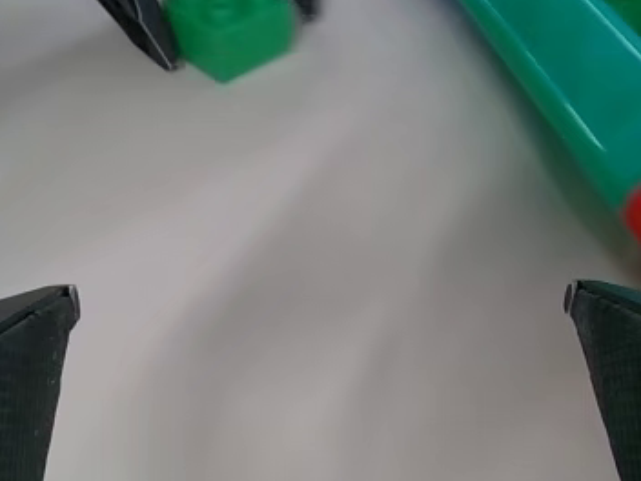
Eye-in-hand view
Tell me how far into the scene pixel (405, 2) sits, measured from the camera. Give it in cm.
27.7 centimetres
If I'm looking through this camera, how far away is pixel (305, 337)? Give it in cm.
17.2 centimetres
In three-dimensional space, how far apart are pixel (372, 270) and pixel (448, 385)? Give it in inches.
1.5 inches
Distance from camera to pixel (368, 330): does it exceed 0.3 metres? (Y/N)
N
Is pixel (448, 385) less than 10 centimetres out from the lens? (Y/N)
N
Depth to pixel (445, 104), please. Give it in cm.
23.2 centimetres
